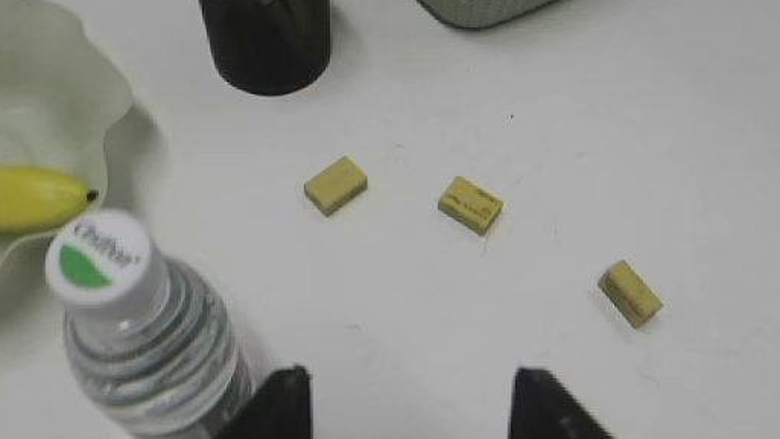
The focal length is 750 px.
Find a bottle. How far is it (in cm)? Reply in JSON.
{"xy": [149, 348], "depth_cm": 24.7}
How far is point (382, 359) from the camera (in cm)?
38.9
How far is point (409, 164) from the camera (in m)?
0.451
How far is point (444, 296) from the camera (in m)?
0.409
